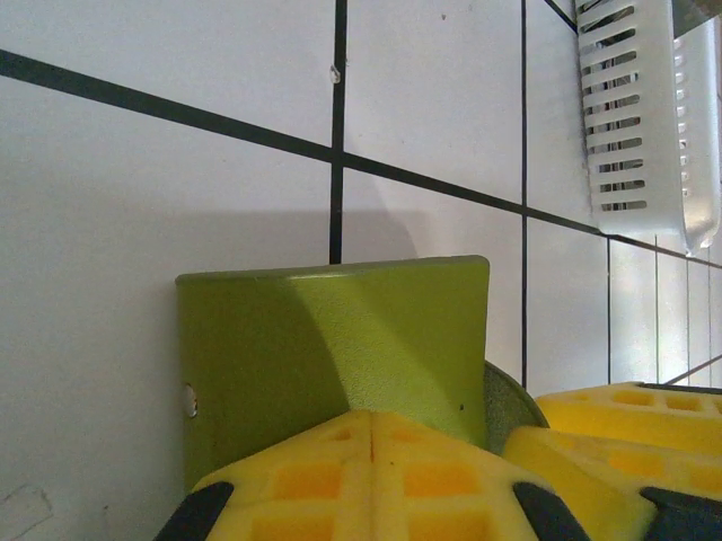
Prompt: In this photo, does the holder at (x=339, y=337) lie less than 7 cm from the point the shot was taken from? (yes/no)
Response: No.

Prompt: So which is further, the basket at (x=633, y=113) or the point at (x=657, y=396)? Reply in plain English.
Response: The basket at (x=633, y=113) is farther.

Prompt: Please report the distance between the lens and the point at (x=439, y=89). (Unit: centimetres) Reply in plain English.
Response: Maybe 14.3 cm.

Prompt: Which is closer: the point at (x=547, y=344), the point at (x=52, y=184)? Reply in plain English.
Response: Closer: the point at (x=52, y=184)

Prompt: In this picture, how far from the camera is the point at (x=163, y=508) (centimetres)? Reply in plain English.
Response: I'd estimate 8.3 cm.

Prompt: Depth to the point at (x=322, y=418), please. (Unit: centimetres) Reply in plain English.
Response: I'd say 8.9 cm.

